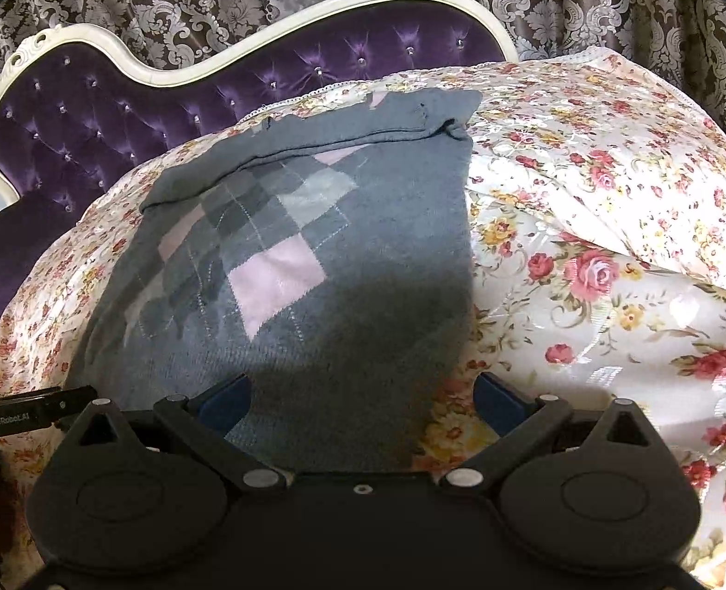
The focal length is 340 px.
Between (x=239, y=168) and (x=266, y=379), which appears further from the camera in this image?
(x=239, y=168)

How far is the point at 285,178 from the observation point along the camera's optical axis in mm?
290

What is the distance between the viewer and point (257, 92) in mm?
573

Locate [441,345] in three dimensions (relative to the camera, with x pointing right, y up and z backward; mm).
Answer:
(35, -23, -151)

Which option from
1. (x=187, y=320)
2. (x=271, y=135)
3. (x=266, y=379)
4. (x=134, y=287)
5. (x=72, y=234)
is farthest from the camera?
(x=72, y=234)

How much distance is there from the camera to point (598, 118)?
0.934 ft

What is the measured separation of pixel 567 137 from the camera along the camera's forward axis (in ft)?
0.868

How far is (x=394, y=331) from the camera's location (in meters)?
0.160

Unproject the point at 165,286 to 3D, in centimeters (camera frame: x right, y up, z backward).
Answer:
(-15.2, 0.7, -23.5)

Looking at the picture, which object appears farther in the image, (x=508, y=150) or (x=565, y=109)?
(x=565, y=109)

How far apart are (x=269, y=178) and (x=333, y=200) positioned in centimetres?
9.3

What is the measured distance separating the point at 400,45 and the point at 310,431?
645 mm

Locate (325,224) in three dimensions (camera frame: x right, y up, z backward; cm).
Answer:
(-2.5, 4.6, -22.4)

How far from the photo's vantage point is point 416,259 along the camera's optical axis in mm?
187

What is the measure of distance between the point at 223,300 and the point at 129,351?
0.285 feet

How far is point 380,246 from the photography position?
0.200 meters

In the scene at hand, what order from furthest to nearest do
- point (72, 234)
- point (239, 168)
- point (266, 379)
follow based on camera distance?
point (72, 234) > point (239, 168) > point (266, 379)

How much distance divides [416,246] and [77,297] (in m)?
0.406

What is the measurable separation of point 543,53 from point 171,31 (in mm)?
789

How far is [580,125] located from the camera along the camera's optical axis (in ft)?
0.914

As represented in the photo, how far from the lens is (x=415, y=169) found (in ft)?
0.833

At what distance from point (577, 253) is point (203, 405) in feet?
0.546

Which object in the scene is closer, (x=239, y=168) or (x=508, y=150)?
(x=508, y=150)
